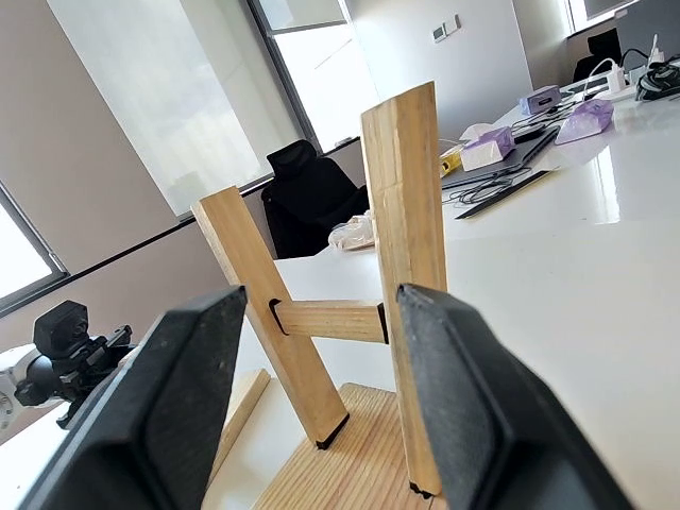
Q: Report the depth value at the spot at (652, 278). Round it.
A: Approximately 29cm
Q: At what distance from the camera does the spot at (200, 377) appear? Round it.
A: Approximately 7cm
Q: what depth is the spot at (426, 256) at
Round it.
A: Approximately 14cm
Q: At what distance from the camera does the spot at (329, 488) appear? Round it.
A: Approximately 23cm
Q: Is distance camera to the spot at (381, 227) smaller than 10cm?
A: No
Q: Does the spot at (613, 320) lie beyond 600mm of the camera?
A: No
